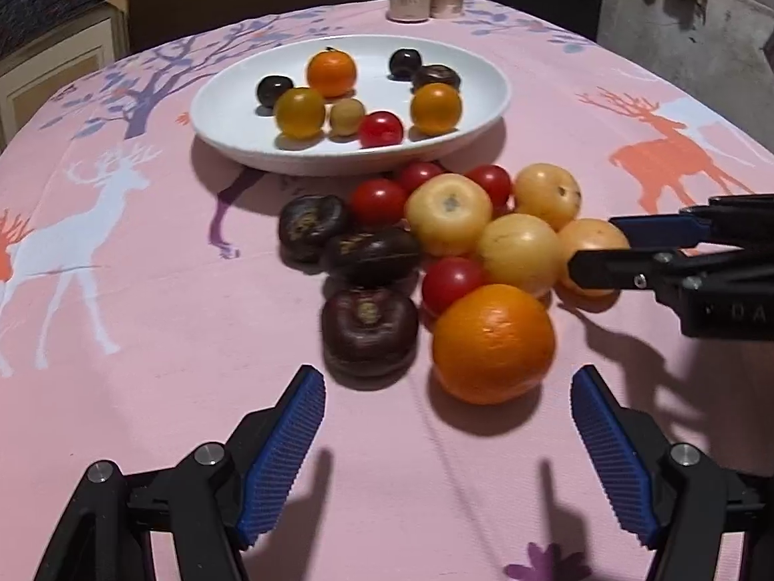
<question>Is the measured width of the orange at 492,343 below 10 cm?</question>
<answer>yes</answer>
<question>which way does the orange at 492,343 need to move to get to the dark fruit at 369,329? left or right?</question>
<answer>left</answer>
